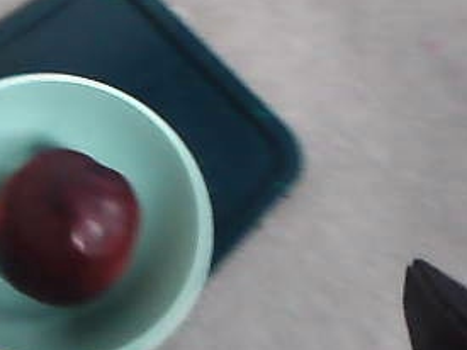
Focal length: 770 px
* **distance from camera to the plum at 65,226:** 11.9 inches.
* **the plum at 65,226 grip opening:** 2.5 inches.
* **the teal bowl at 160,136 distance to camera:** 13.4 inches.
